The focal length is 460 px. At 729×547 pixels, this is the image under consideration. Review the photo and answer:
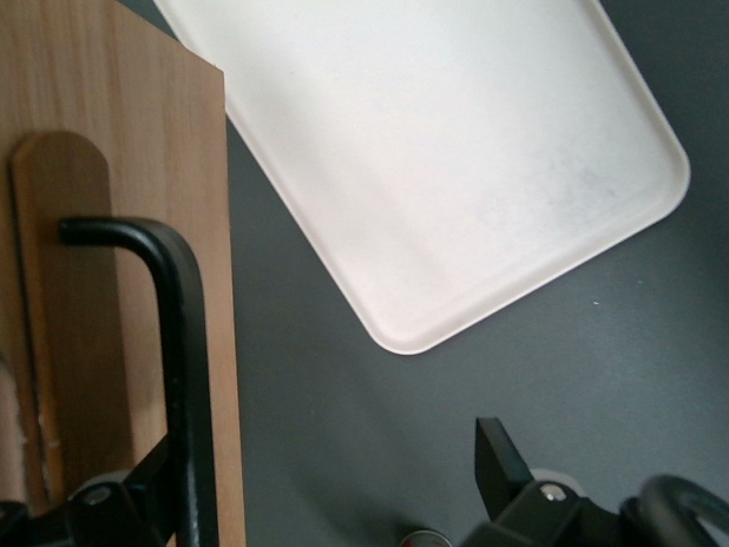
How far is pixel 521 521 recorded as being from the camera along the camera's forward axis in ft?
0.287

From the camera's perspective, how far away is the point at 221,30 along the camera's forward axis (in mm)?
360

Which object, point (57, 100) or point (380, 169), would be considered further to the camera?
point (380, 169)

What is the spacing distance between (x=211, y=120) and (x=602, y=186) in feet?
0.940

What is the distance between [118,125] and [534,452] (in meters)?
0.392

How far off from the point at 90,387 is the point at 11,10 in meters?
0.100

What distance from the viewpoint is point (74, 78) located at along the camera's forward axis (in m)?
0.130

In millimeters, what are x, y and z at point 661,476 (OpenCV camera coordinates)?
(249, 171, 378)

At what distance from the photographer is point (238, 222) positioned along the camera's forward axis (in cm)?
39.1

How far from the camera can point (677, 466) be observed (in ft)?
1.237

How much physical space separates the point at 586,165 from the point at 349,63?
0.652ft

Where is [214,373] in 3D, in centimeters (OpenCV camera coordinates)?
(-6.8, 4.5, 20.4)

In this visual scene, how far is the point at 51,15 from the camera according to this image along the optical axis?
12.2 cm

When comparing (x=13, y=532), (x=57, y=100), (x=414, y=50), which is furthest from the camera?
(x=414, y=50)

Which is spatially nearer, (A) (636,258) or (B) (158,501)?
(B) (158,501)

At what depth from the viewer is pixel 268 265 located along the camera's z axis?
0.394m

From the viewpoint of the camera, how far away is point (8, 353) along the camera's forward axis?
109 millimetres

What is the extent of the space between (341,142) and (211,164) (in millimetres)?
177

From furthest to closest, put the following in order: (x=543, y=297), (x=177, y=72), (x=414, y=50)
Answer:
(x=543, y=297)
(x=414, y=50)
(x=177, y=72)

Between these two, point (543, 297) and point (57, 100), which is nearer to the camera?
point (57, 100)

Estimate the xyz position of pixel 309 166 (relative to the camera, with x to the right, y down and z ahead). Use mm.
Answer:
(-45, -88, 371)

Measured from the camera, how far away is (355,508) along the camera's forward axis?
0.428m

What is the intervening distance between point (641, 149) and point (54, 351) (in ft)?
1.238
